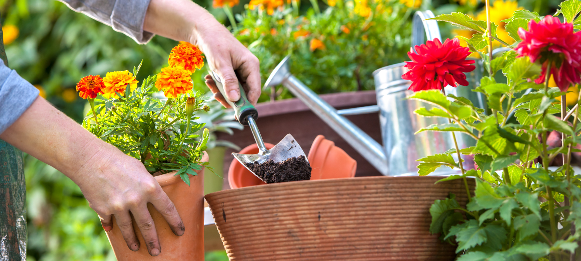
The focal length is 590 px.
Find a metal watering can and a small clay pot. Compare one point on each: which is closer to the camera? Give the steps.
Metal watering can: at (391, 113), depth ~ 110.6 cm
Small clay pot: at (242, 171), depth ~ 94.5 cm
Depths: 94.5 < 110.6
Answer: small clay pot
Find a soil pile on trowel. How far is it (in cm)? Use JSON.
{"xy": [282, 170], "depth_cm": 82.8}
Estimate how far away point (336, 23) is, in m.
1.442
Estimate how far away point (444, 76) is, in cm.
70.5
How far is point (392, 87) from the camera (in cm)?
108.6
